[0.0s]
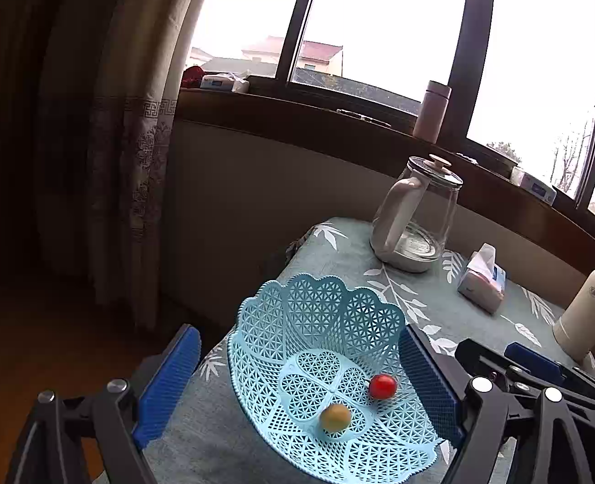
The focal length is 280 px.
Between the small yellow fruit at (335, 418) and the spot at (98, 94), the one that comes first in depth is the small yellow fruit at (335, 418).
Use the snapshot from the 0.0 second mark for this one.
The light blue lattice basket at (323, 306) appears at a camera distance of 29.2 centimeters.
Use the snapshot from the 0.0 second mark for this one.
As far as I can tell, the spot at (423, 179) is 41.7 centimeters from the camera.
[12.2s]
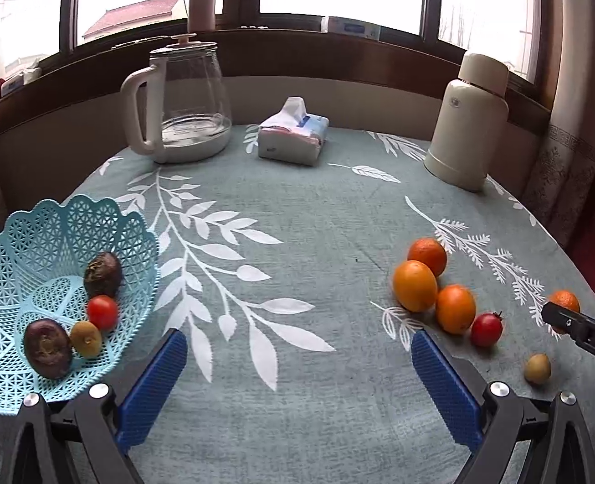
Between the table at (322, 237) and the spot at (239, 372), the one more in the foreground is the spot at (239, 372).
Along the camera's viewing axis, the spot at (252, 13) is 54.8 centimeters out.
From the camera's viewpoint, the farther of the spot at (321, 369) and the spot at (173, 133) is the spot at (173, 133).
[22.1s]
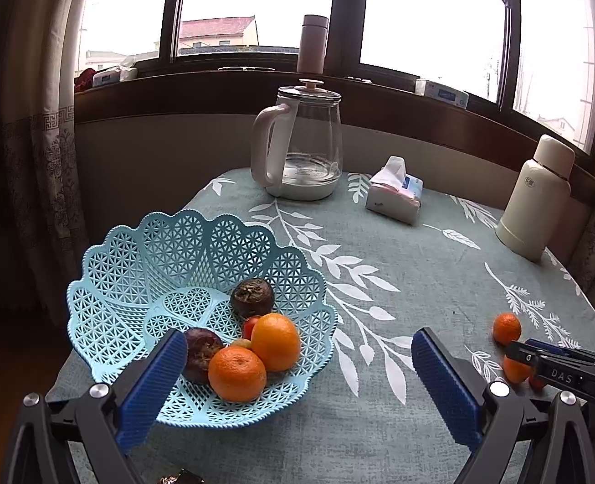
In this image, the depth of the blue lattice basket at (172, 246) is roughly 26.7 centimeters.
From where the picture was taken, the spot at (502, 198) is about 65.8 centimeters away.
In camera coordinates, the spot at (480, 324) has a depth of 27.5 centimeters.
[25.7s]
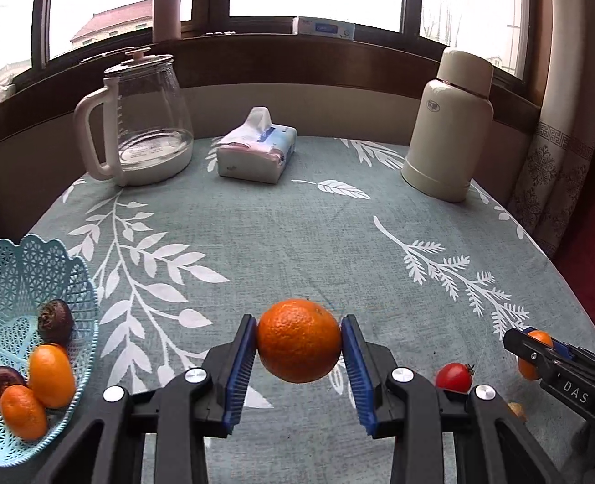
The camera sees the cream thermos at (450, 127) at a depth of 34.4 centimeters.
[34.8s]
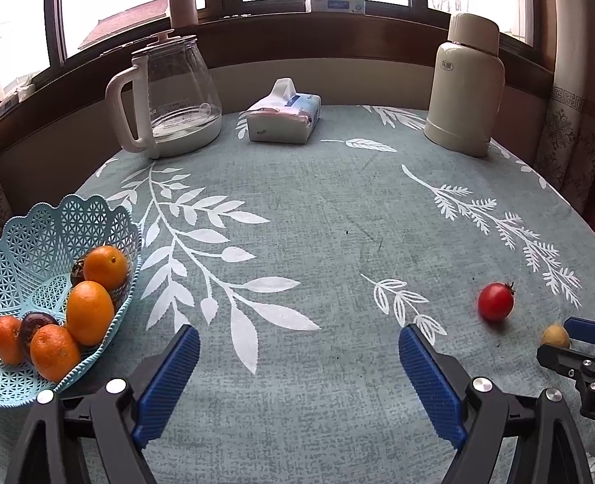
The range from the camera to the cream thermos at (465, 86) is 32.5 centimeters.
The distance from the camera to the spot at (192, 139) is 39.8 centimeters.
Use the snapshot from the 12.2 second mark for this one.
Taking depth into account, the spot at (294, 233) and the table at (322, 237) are 2.9 centimeters apart.
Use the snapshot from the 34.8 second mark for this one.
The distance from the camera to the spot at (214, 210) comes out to 27.8 centimeters.
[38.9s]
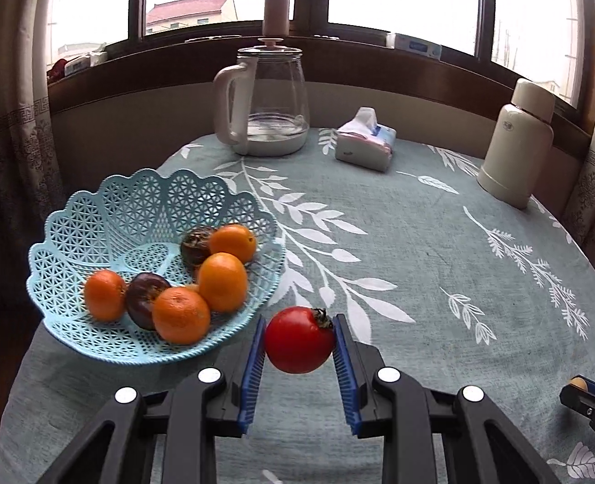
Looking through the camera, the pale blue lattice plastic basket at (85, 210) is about 21.4 centimeters away.
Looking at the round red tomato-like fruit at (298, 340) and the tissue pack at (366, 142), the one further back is the tissue pack.
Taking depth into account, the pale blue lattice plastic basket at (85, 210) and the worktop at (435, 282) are 35.5 centimeters apart.
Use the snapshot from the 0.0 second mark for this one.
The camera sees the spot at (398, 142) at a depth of 62.0 centimeters.
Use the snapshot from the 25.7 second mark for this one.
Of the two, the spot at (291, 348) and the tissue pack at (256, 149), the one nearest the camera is the spot at (291, 348).
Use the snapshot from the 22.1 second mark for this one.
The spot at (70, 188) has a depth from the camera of 65.3 centimeters.
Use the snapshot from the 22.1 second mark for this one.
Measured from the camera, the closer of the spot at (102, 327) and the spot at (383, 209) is the spot at (102, 327).
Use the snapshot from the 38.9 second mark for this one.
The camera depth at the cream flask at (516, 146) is 36.9 centimeters.
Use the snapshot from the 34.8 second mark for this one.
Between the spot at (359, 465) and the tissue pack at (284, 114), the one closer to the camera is the spot at (359, 465).
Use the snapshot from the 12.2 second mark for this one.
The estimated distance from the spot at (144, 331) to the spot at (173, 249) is 9.2 centimeters.
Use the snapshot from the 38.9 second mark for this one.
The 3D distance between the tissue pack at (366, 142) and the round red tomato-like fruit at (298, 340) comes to 39.9 centimeters.
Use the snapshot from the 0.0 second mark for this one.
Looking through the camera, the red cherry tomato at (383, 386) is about 23.4 centimeters away.
